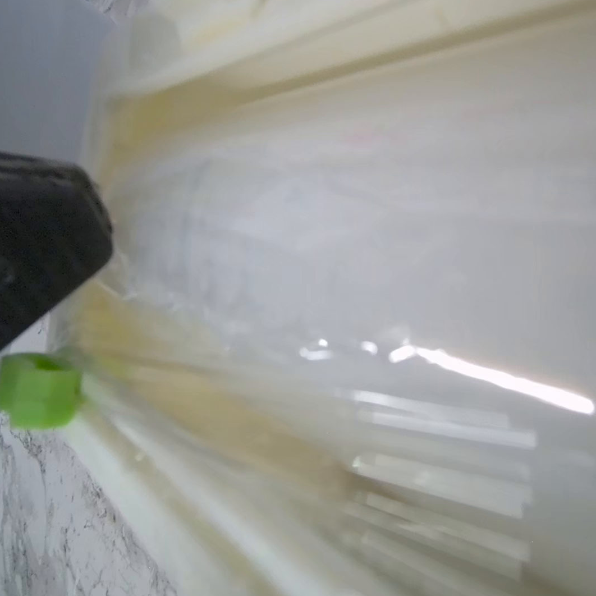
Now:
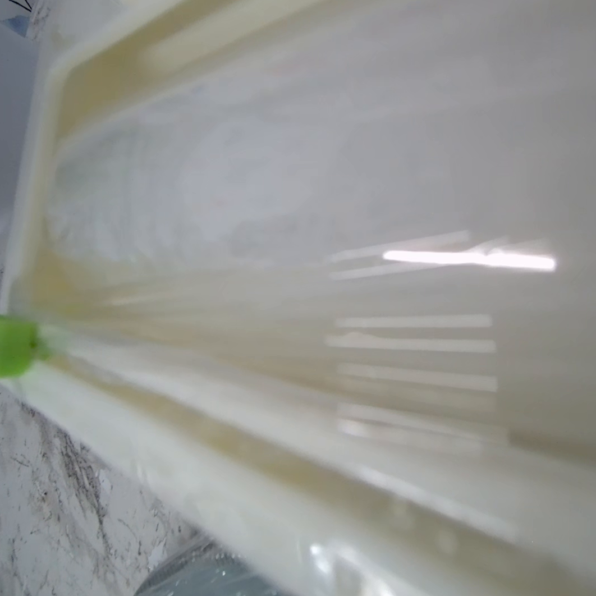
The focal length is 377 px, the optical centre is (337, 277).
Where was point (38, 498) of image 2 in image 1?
[92, 492]
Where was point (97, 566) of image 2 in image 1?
[156, 579]
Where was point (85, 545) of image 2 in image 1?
[142, 553]
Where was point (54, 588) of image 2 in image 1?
[108, 591]
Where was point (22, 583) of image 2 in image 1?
[75, 577]
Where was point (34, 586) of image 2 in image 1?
[87, 582]
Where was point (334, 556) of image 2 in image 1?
moved
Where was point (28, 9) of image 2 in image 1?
out of view
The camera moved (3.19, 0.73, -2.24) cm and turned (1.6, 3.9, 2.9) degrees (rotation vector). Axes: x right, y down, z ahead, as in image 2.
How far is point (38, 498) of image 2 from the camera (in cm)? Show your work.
Match in image 1: (92, 492)
Lens distortion: small, but non-square pixels can throw off triangulation
Estimated depth ≈ 25.1 cm
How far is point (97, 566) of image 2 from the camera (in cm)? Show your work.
Match in image 1: (156, 579)
Lens distortion: small, but non-square pixels can throw off triangulation
Estimated depth ≈ 19.9 cm
